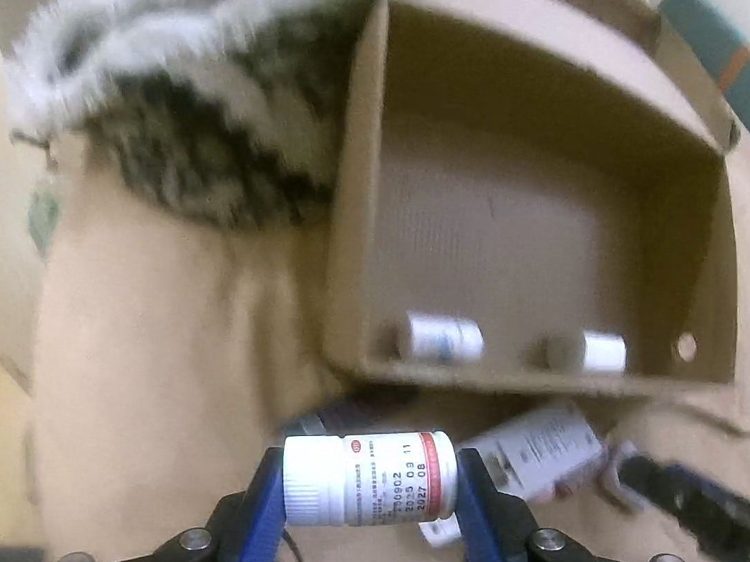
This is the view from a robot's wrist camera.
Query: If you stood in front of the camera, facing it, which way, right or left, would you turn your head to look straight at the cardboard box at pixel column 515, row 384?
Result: Left.
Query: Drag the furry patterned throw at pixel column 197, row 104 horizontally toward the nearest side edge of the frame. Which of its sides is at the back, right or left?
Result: Right.
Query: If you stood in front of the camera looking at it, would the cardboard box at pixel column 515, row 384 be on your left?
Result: Yes.
